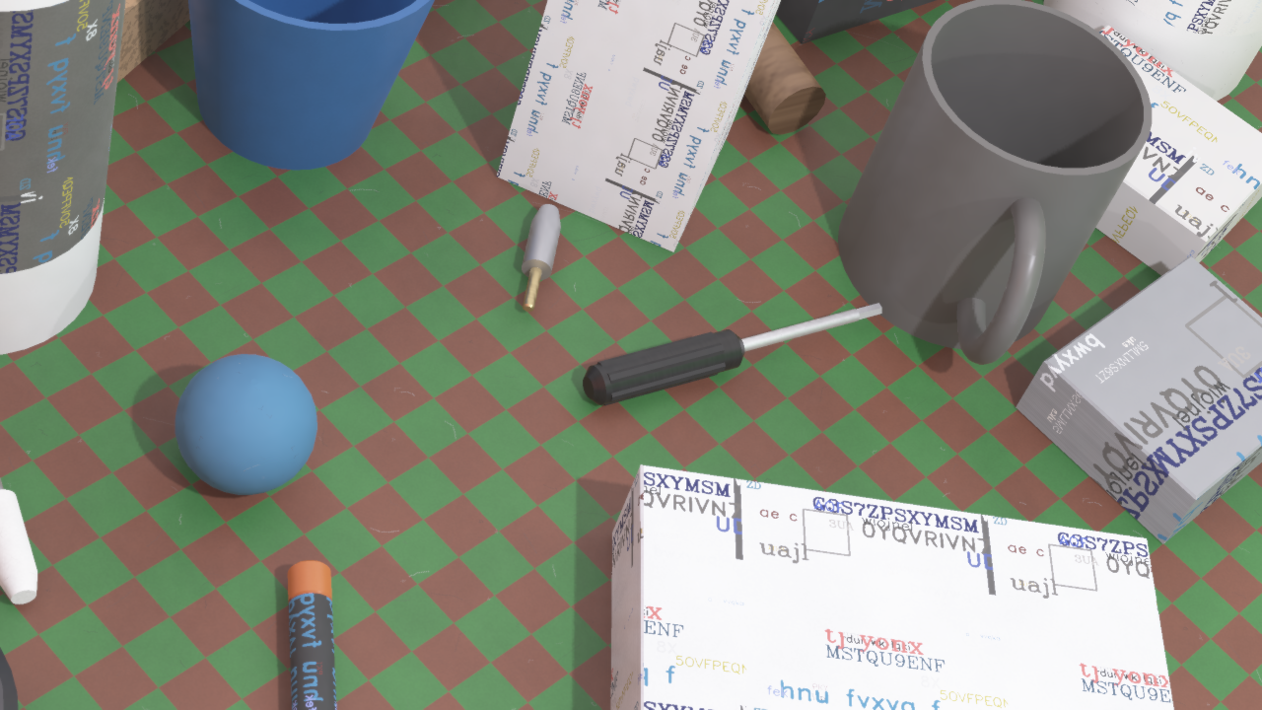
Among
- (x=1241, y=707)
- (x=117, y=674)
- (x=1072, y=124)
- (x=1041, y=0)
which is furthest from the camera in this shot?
(x=1041, y=0)

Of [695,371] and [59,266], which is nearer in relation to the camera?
[59,266]

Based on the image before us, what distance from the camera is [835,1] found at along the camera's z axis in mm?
918

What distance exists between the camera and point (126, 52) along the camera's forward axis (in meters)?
0.825

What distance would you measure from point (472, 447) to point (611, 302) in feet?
0.274

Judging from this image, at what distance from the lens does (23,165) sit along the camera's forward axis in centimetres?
68.6

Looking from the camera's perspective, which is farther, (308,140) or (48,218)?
(308,140)

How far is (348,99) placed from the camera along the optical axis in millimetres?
798

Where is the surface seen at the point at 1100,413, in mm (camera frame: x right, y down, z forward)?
(158, 20, 810)

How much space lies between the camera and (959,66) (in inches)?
33.37

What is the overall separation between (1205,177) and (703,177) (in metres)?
0.203

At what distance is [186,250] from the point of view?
795 mm

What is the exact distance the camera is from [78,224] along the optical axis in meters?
0.727

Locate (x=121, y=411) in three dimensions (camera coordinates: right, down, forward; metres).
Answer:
(-0.159, 0.018, 0.749)

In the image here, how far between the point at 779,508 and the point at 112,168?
256mm

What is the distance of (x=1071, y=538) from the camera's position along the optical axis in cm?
75.8

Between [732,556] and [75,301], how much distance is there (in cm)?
22.3
